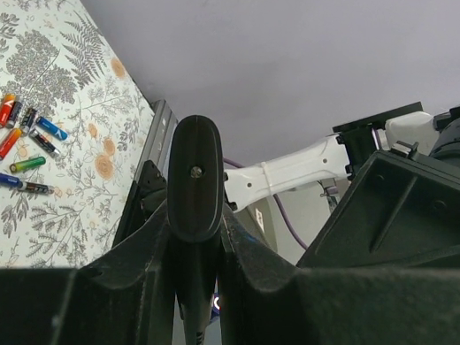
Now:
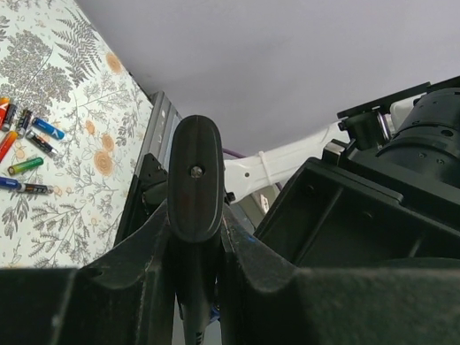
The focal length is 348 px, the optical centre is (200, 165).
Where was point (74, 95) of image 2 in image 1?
[79, 98]
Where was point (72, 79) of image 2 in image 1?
[78, 81]
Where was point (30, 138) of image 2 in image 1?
[33, 137]
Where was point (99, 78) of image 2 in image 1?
[103, 82]
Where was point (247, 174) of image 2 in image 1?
[249, 184]
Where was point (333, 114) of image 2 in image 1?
[329, 128]
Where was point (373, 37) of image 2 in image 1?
[374, 57]
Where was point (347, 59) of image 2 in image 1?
[348, 77]
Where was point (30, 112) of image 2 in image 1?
[35, 111]
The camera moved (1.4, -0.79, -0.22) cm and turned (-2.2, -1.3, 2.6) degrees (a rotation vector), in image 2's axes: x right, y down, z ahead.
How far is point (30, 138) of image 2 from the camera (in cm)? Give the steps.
Same point in image 1: (33, 137)
Lens distortion: small
With the camera's turn undone = (33, 137) rotated by (2.2, 1.3, -2.6) degrees = (41, 131)
Parallax in x = 41 - 30 = 11 px
Pixels from centre = 41 - 200 = -159 px
Depth = (focal length * move right - pixels from centre * move ahead) / parallax = (348 * 1.4 - (-159) * (-0.22)) / 11 = (487.2 - 34.98) / 11 = 452.22 / 11 = 41.1 cm
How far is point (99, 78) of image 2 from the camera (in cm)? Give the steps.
Same point in image 1: (103, 82)
Lens distortion: small
With the camera's turn undone = (103, 82) rotated by (2.2, 1.3, -2.6) degrees = (107, 73)
Parallax in x = 107 - 99 = 8 px, too small to triangulate
Depth: about 57.8 cm
